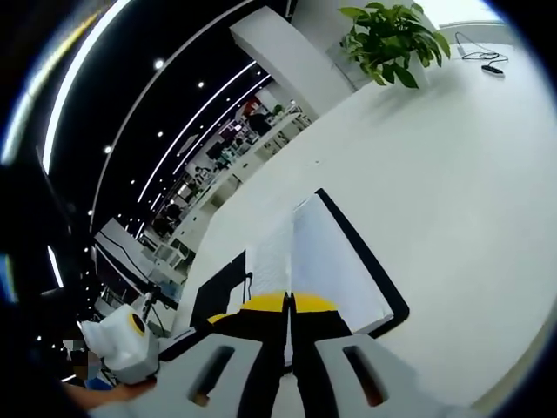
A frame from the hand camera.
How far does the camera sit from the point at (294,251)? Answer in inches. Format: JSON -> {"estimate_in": 12.0}
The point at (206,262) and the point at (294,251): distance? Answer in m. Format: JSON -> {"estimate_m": 0.469}
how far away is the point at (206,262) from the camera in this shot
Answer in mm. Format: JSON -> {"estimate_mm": 632}
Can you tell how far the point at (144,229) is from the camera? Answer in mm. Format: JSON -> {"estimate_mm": 4707}
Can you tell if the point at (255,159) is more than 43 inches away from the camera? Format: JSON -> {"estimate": true}
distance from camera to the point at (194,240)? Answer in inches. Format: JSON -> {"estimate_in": 104.2}
